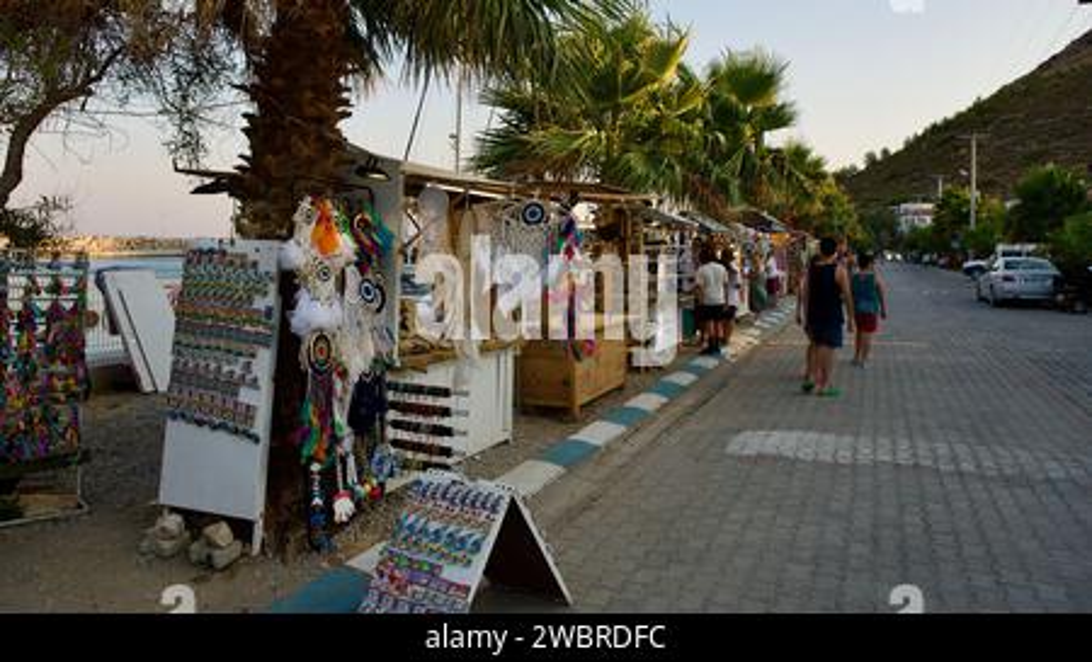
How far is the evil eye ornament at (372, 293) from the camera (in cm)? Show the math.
Edges: (372, 278), (372, 312)
True size ~ 19.6 cm
Size in the image = 312 - 278 = 34 px
Focal length ~ 870 px
Depth = focal length * true size / size in the image = 870 * 19.6 / 34 = 501.5 cm
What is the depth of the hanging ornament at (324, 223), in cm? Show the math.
Edges: (326, 198), (325, 257)
True size ~ 31.5 cm
Size in the image = sqrt((326 - 325)**2 + (257 - 198)**2) = 59 px
Depth = focal length * true size / size in the image = 870 * 31.5 / 59 = 464.5 cm
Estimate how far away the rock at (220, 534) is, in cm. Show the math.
Edges: (201, 534), (234, 535)
True size ~ 17.0 cm
Size in the image = sqrt((234 - 201)**2 + (535 - 534)**2) = 33 px
Depth = focal length * true size / size in the image = 870 * 17.0 / 33 = 448.2 cm
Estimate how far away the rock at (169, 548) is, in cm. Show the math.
Edges: (151, 544), (188, 540)
True size ~ 19.2 cm
Size in the image = sqrt((188 - 151)**2 + (544 - 540)**2) = 37 px
Depth = focal length * true size / size in the image = 870 * 19.2 / 37 = 451.5 cm
